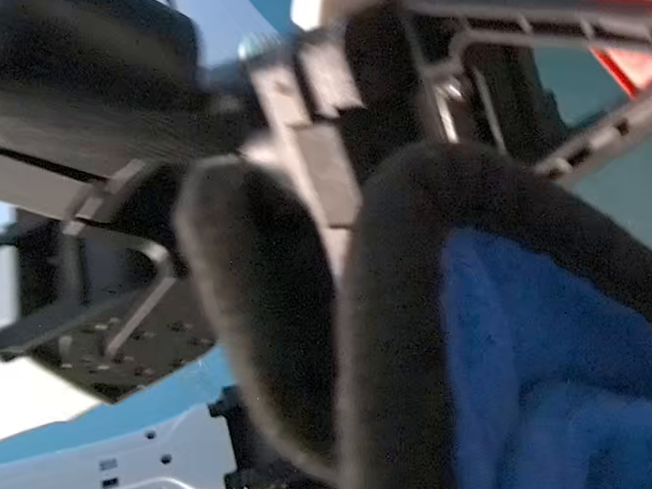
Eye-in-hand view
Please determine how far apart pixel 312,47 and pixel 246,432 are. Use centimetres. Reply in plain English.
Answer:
Measured in 3D, the distance from pixel 312,47 to pixel 246,432 is 32.0 cm.
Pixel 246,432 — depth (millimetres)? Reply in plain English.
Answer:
In this image, the depth of pixel 246,432 is roughly 441 mm.
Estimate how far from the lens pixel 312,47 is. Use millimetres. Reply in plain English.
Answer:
The estimated depth of pixel 312,47 from the camera is 161 mm.
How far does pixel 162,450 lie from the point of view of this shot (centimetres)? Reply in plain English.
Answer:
The distance between the lens and pixel 162,450 is 42.9 cm.
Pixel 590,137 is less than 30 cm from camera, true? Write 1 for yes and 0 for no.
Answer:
1
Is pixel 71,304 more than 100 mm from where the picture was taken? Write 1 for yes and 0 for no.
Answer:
1
